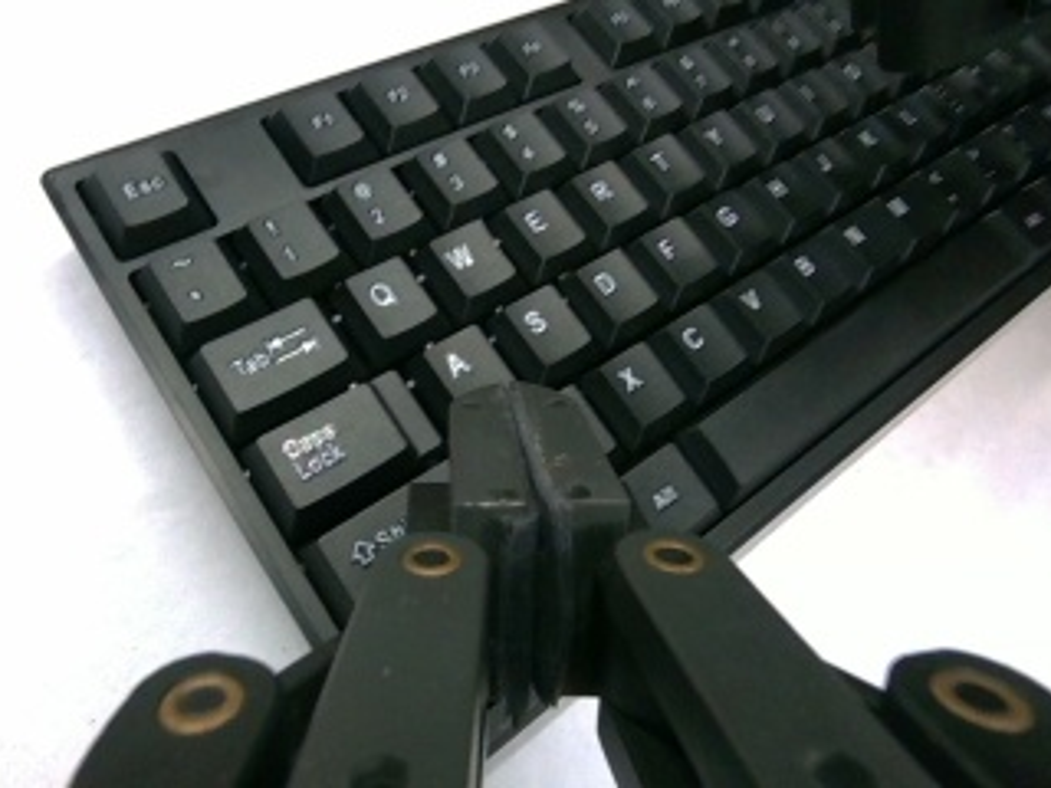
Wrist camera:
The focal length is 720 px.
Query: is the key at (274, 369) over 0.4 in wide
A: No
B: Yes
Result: B
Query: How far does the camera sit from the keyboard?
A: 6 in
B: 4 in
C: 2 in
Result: A
